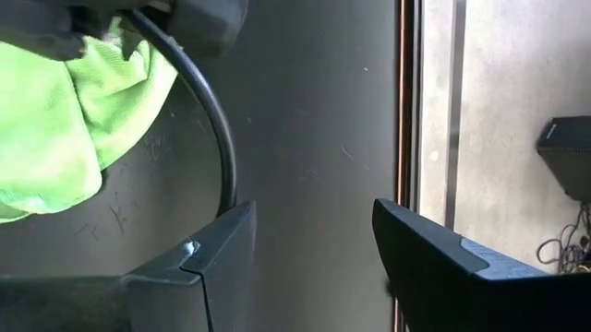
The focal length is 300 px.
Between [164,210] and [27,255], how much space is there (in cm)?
12.1

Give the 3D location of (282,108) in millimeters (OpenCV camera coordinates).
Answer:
(-14, -68, 355)

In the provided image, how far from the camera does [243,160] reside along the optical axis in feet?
1.123

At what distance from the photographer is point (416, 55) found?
0.406 m

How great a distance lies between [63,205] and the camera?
0.261 meters

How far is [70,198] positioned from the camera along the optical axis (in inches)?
10.37

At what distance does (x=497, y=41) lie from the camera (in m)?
1.658

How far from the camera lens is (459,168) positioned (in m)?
1.620

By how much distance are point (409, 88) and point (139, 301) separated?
0.435 metres

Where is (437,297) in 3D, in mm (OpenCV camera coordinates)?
(33, 31, 69)

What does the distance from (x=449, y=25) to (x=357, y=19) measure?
1.438 meters

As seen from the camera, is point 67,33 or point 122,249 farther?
point 122,249

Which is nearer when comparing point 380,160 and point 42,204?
point 42,204

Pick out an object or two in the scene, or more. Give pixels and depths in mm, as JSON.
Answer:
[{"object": "towel", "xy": [55, 138], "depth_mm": 255}]

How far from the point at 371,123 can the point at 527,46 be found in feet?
6.433

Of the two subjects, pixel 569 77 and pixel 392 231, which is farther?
pixel 569 77

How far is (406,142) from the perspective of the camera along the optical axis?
42.5 centimetres

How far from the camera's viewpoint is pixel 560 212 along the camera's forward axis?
1.998 m
